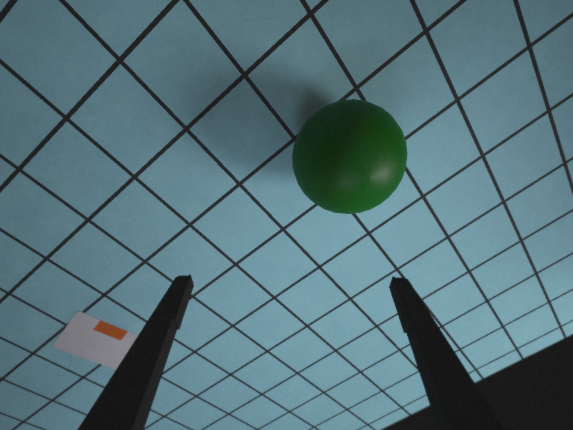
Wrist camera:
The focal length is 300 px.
### From the camera, how far is the ball located at (x=349, y=156)? Report lengths in cm.
About 14.6 cm from the camera.

### From the camera, how far is the card located at (x=95, y=340)? Report lengths in cm.
About 26.9 cm from the camera.

### From the camera, how far is point (x=374, y=384)? Report lengths in cm.
About 34.7 cm from the camera.

### From the camera, how far is point (x=314, y=16)? Report lengths in cm.
About 17.2 cm from the camera.

### From the camera, how far is point (x=563, y=7)? Report lengths in cm.
About 18.4 cm from the camera.

### From the camera, how far is point (x=477, y=292)? Report lengths in cm.
About 29.3 cm from the camera.

### What distance is there between the card located at (x=95, y=340) and point (x=143, y=113)? Report lengths in cm.
approx 21.5 cm

### Could you tell me how far apart the ball located at (x=349, y=156) and point (x=477, y=292) really are? Report lengths in cm.
About 23.9 cm.

